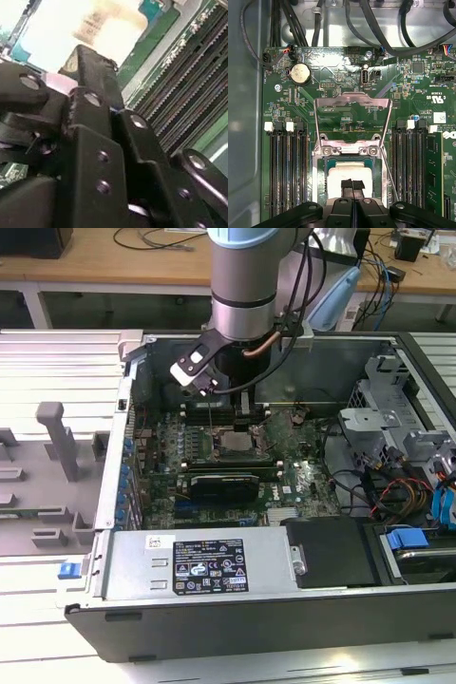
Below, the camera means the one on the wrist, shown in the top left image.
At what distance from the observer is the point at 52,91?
4.91 inches

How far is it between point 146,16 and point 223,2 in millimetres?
32

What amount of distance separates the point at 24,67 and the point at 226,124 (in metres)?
0.132

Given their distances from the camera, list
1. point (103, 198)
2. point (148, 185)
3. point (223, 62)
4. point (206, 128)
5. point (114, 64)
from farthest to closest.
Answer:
point (206, 128) → point (223, 62) → point (114, 64) → point (148, 185) → point (103, 198)

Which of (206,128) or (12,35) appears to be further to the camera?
(206,128)

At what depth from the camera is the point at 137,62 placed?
192 mm

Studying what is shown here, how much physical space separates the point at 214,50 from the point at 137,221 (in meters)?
0.117

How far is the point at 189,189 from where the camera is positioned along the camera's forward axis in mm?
102

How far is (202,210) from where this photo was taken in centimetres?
9.7

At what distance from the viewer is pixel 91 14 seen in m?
0.170

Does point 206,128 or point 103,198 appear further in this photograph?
point 206,128

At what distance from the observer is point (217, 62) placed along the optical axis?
19.5 cm

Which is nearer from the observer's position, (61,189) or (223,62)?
(61,189)

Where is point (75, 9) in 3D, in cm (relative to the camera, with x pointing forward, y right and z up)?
(16.8, -1.6, 4.3)

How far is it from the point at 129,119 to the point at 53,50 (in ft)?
0.216

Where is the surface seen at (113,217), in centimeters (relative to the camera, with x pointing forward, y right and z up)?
(7.7, 0.0, -1.9)

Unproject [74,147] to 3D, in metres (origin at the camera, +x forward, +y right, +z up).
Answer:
(0.091, -0.009, -0.007)

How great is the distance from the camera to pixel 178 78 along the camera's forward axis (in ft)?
0.658

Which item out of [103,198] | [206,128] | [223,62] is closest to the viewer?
[103,198]

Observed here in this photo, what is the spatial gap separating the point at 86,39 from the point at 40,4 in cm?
2.4

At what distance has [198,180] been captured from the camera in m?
0.116

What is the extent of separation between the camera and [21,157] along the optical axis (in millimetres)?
109

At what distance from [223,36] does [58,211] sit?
13.5 centimetres
